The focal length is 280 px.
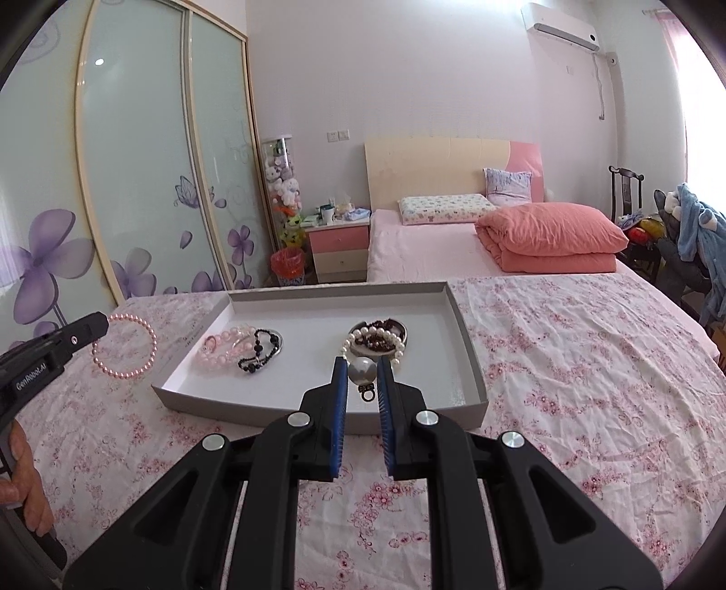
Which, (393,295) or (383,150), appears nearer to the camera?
(393,295)

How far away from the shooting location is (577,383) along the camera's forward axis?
0.209 m

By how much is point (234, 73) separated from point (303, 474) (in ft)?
8.030

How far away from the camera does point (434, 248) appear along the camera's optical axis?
138.4 centimetres

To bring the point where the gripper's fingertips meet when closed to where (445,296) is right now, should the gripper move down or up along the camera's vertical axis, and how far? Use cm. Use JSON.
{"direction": "up", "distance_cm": 3.4}

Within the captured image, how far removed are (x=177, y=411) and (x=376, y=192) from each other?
2083mm

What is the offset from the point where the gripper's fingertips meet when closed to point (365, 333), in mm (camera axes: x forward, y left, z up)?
(184, -2, -7)

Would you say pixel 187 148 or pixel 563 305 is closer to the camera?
pixel 563 305

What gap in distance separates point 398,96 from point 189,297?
2.104 meters

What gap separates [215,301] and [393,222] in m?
1.543

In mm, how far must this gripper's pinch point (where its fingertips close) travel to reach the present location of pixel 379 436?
113

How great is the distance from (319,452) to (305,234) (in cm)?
212.7

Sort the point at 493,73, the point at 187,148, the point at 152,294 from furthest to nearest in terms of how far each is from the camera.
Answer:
the point at 493,73, the point at 187,148, the point at 152,294

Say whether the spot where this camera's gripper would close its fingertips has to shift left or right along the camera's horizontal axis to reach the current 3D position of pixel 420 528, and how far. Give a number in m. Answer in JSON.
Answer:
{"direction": "right", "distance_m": 0.037}

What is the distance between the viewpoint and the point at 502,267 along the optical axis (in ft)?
3.657

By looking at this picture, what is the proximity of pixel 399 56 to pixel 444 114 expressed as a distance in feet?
1.989

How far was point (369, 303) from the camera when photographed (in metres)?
0.378

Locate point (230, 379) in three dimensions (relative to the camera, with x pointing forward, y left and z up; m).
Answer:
(0.281, 0.149, -0.096)

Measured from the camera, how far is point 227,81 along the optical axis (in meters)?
1.417

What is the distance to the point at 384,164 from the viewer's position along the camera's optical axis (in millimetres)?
1984

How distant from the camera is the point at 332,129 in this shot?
1.932m

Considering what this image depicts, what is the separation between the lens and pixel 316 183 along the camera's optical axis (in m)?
2.147

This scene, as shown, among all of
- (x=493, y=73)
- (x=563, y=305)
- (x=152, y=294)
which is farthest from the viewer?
(x=493, y=73)

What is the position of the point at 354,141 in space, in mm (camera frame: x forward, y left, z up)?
(1977, 66, 1203)

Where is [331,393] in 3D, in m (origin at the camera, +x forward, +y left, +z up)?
(0.093, 0.011, -0.035)

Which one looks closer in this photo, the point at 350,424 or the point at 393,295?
the point at 350,424

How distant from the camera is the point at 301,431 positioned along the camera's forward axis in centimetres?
7.2
